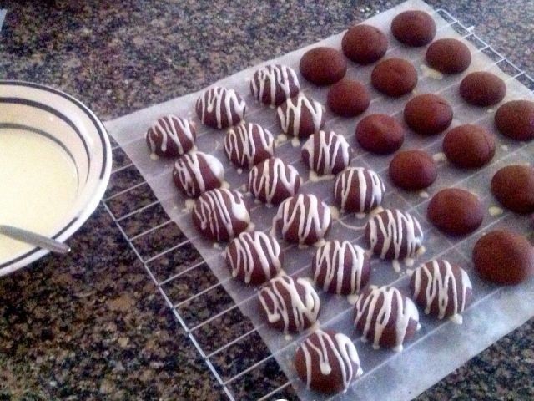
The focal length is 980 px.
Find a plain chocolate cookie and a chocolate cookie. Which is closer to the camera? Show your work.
Plain chocolate cookie: at (455, 211), depth ≈ 83.3 cm
Chocolate cookie: at (327, 362), depth ≈ 72.6 cm
Comparison: 72.6 < 83.3
Closer: chocolate cookie
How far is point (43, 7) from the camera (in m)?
1.063
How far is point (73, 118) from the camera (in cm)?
81.9
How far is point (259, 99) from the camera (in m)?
0.962
